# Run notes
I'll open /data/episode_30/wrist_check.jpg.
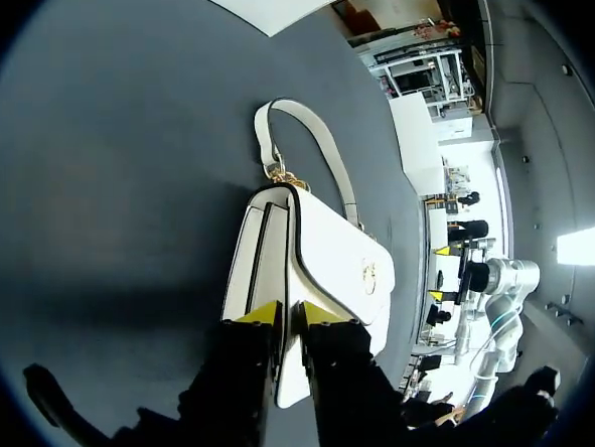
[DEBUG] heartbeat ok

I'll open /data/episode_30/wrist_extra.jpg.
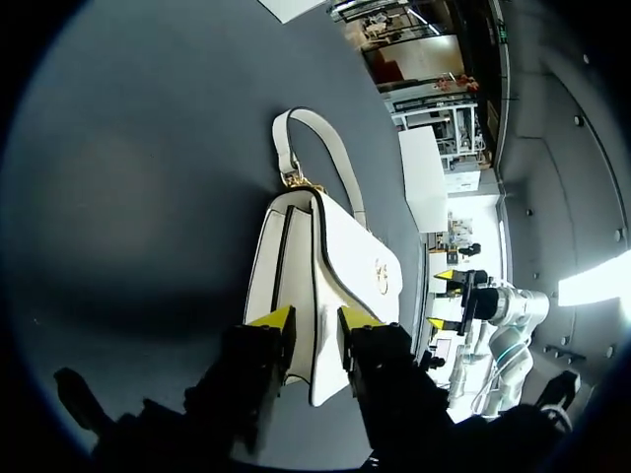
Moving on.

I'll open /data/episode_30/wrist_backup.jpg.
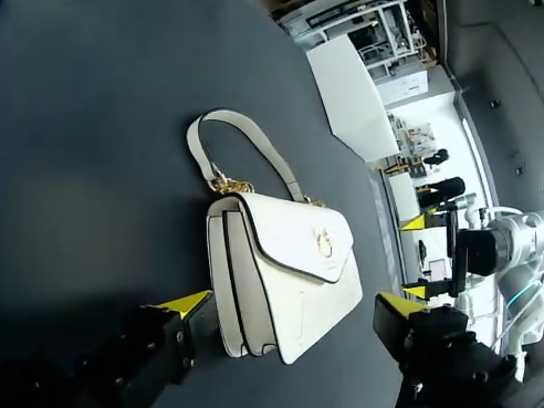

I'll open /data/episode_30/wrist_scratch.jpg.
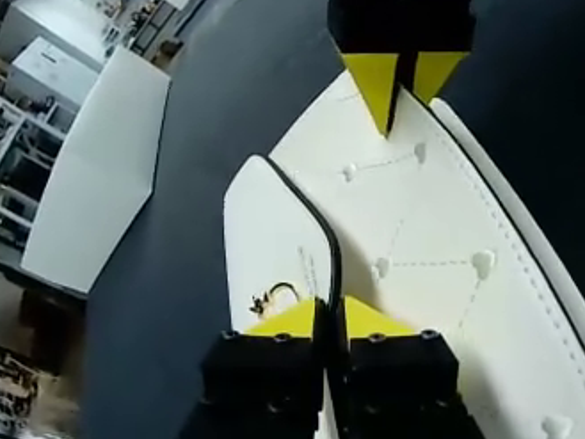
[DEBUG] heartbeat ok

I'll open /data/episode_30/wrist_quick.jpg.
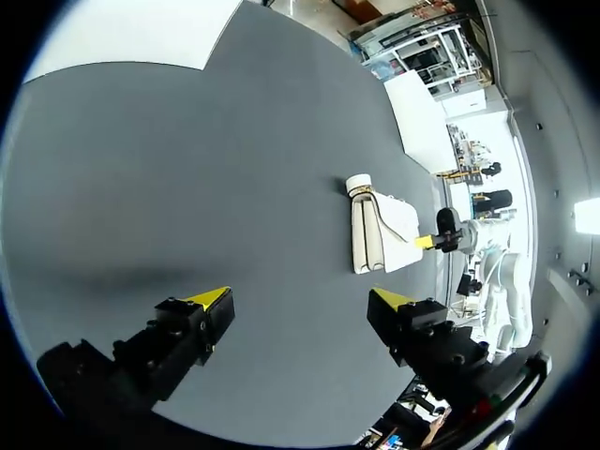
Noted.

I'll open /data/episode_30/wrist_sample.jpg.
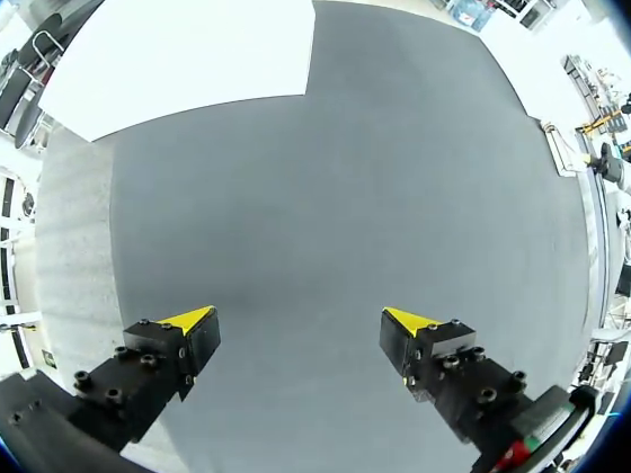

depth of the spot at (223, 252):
26.5 cm
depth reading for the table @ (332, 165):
29.2 cm
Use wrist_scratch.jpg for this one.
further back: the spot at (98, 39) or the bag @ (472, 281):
The spot at (98, 39)
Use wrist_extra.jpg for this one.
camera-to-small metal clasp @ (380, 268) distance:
17.9 cm
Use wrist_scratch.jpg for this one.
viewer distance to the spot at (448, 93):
19.0 cm
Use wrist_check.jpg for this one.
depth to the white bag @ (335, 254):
14.7 cm
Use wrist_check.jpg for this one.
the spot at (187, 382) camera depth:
10.3 cm
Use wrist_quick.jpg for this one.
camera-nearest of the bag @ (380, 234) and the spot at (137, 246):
The spot at (137, 246)
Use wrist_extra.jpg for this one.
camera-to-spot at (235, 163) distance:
13.5 cm
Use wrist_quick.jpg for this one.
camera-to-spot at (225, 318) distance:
9.7 cm
